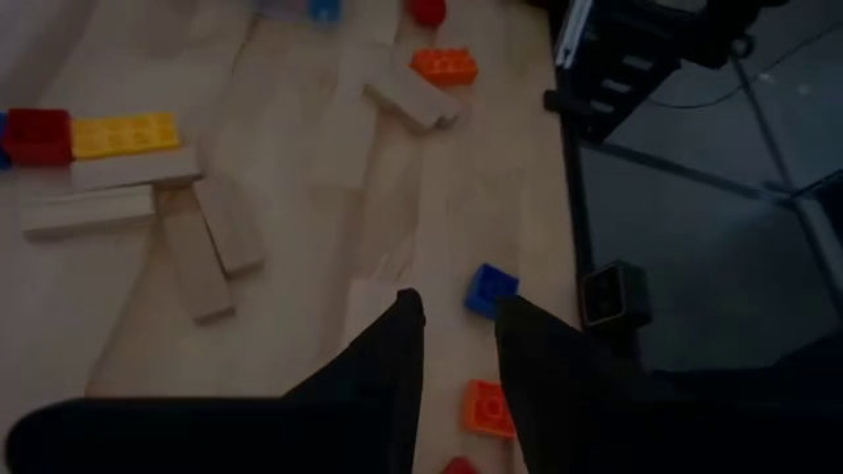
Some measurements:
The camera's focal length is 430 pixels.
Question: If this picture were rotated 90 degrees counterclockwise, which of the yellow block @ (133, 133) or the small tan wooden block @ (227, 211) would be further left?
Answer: The yellow block

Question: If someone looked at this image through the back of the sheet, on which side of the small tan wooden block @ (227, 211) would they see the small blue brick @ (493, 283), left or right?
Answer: Left

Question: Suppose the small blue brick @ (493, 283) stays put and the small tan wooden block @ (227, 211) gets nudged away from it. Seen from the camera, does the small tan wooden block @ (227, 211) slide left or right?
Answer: Left

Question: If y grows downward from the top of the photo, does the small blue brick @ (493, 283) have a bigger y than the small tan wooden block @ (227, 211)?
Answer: Yes

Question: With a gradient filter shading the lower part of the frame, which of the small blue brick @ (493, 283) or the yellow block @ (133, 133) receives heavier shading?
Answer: The small blue brick

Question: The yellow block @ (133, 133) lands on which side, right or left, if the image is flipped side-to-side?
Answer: Right

